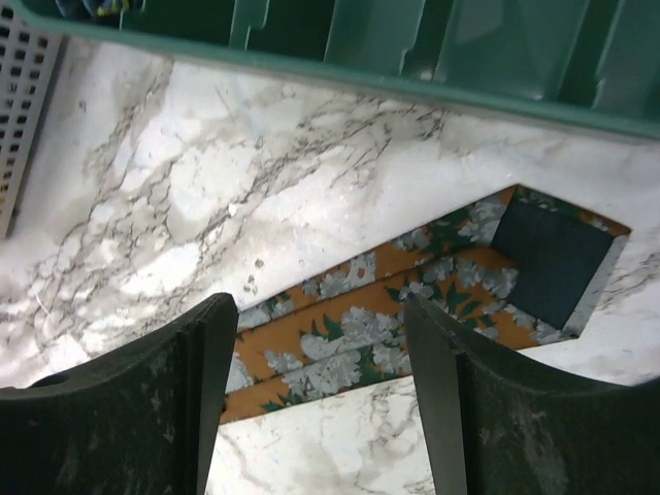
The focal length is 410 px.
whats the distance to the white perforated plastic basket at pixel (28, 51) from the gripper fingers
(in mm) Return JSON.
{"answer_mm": 258}
